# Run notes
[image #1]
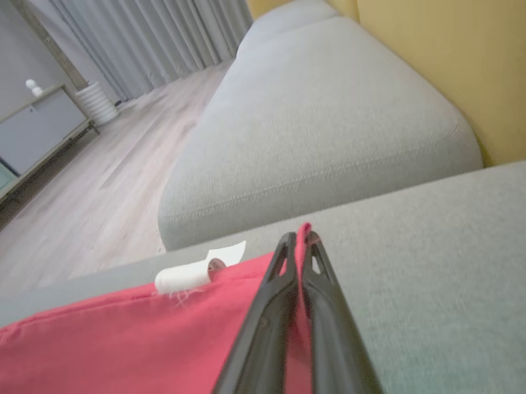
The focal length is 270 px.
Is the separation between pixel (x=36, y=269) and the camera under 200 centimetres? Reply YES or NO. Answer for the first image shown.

YES

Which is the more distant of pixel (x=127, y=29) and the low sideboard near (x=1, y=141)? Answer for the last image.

Pixel (x=127, y=29)

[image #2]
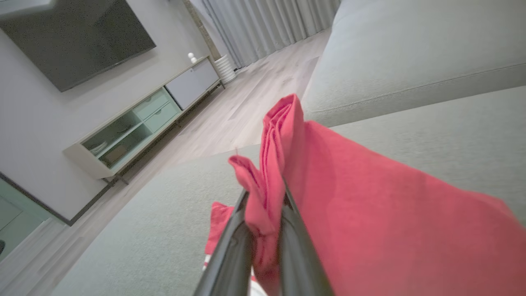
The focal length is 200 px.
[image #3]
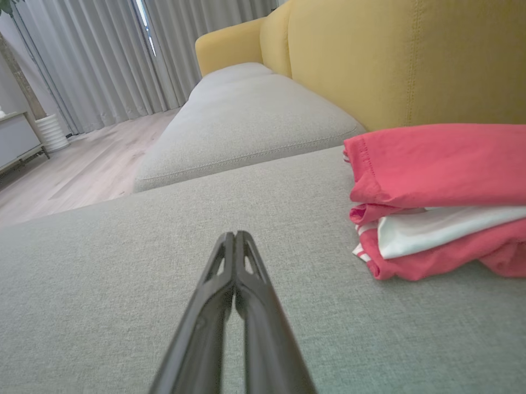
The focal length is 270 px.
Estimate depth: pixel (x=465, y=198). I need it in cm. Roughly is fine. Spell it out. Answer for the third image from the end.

Twenty-three centimetres

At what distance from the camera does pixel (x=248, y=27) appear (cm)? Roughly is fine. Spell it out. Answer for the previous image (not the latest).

Three hundred thirty-four centimetres

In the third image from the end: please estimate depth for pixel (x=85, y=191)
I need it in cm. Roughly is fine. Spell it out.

One hundred seventy-five centimetres

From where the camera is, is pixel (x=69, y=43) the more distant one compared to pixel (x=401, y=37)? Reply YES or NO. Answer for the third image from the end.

YES

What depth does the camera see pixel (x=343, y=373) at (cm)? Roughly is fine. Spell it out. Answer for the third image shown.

Fourteen centimetres

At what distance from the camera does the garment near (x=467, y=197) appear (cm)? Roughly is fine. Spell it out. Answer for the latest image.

Eighteen centimetres

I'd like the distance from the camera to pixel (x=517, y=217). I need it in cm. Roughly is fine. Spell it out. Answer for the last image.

Seventeen centimetres

